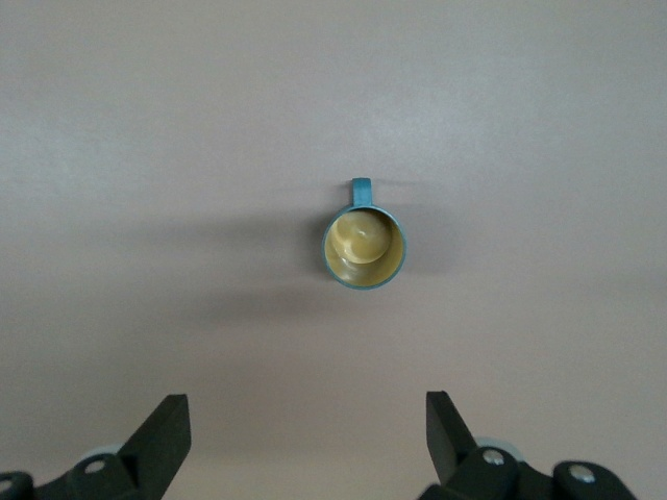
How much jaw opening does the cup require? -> around 9.2 centimeters
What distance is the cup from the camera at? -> around 47.2 centimeters
